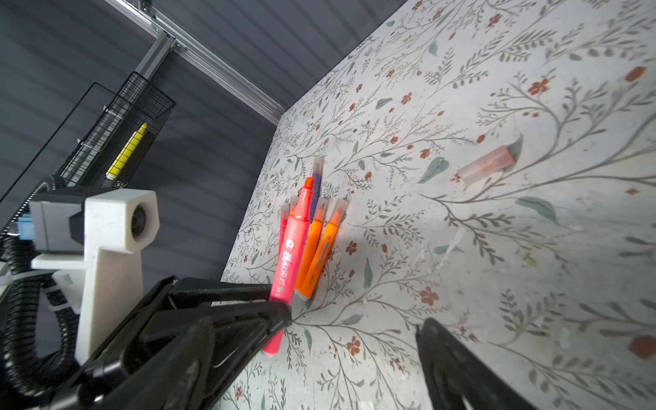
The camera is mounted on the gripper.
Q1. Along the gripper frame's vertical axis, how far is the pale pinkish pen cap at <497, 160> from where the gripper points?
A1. Up by 0.036 metres.

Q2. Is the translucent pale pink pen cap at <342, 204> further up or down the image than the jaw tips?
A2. Up.

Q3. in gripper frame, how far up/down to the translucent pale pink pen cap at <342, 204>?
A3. Down by 0.060 metres.

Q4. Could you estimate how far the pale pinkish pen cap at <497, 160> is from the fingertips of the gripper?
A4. Approximately 0.178 metres.

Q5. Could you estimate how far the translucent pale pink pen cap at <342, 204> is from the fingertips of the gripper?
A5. Approximately 0.236 metres.

